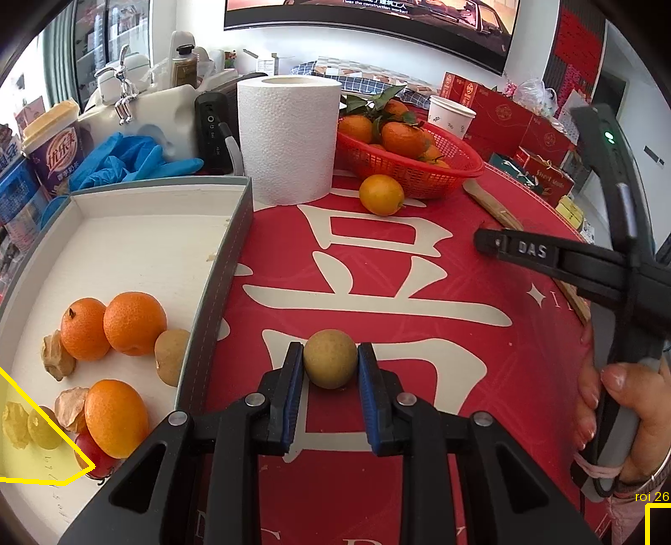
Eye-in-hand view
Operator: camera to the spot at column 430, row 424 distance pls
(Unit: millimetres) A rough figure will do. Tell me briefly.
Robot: 65 millimeters or so.
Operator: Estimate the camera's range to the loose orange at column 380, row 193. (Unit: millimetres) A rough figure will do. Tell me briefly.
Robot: Around 184 millimeters.
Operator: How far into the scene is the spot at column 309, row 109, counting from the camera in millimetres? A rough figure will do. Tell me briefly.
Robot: Its depth is about 143 millimeters.
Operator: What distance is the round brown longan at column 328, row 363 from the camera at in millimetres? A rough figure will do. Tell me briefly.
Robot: Roughly 103 millimeters.
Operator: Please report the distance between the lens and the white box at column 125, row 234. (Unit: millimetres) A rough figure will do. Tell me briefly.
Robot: Depth: 163 millimeters.
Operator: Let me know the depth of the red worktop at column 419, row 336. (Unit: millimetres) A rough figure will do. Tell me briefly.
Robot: Close to 143 millimeters.
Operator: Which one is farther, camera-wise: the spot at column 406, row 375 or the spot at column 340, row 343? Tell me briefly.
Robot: The spot at column 406, row 375, by depth.
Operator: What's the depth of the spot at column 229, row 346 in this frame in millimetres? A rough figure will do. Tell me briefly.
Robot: The spot at column 229, row 346 sits about 127 millimeters away.
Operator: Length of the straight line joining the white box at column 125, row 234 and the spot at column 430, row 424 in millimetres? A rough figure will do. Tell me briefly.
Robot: roughly 239 millimeters
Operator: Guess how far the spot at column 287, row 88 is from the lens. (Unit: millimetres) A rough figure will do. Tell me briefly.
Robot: Approximately 125 millimeters.
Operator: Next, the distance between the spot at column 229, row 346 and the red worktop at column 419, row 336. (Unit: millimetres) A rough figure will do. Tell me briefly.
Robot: Estimated: 107 millimeters.
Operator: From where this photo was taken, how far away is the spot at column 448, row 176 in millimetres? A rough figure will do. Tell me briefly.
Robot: Estimated at 186 millimeters.
